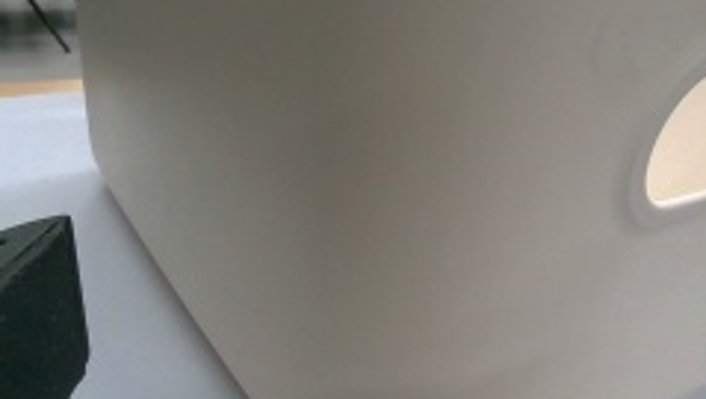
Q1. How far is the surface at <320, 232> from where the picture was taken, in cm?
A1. 13.0 cm

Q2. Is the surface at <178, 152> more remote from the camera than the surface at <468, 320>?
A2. yes

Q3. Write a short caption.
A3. A close-up of a pale plastic container with a rounded opening in its side.

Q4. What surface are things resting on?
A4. A smooth white surface

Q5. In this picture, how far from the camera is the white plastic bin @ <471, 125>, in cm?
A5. 11.1 cm

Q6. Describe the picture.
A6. A smooth, pale greyish-white container with a rounded cutout fills most of the view, standing on a white surface with a dark gripper finger at the lower left.

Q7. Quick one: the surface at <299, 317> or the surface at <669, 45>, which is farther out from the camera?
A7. the surface at <299, 317>

